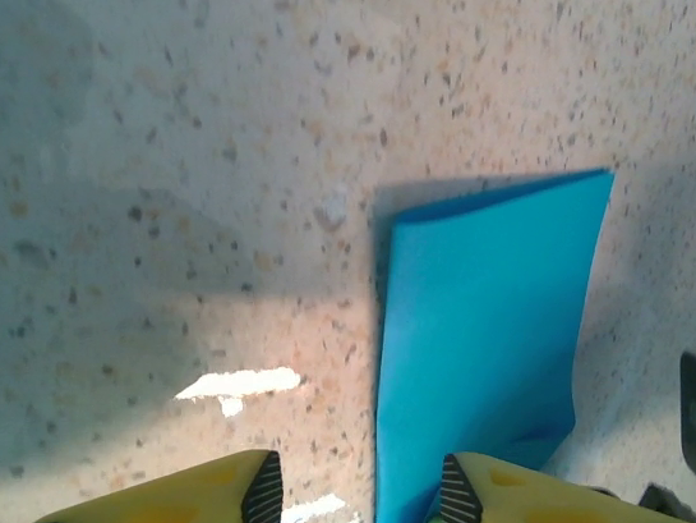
How far forward must the end effector still travel before its fingertips draw even with the paper sheet at (483,330)? Measure in millimeters. Number only.
62

lateral delta fingertips to the paper sheet at (483,330)
Measure in millimeters. Number only. Count left as positive.
-36

